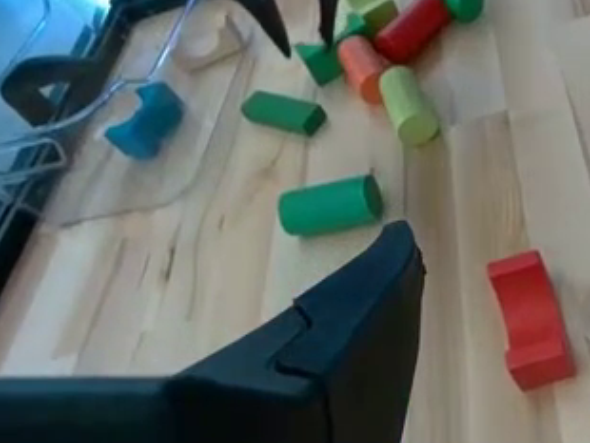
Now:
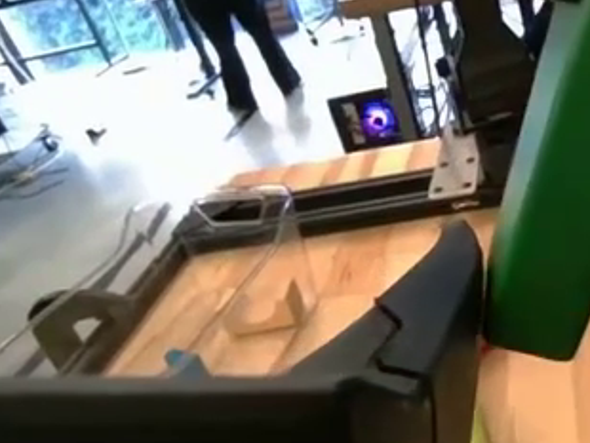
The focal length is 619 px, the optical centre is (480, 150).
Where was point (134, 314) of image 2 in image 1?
[99, 75]
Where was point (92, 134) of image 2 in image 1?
out of view
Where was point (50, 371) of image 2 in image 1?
[36, 132]
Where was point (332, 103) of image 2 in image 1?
out of view
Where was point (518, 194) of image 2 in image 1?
moved
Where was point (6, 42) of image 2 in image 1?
out of view
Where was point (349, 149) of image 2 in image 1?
out of view
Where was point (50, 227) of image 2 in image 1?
out of view
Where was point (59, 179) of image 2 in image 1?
out of view
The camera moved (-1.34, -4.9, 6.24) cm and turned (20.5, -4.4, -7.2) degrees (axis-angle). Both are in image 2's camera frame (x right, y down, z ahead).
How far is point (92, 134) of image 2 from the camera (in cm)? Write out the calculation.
In image 1: out of view, so can't triangulate
Depth ~ 406.6 cm
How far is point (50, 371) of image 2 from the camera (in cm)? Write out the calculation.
In image 1: (36, 132)
Lens distortion: too large to triangulate
Depth ~ 54.0 cm
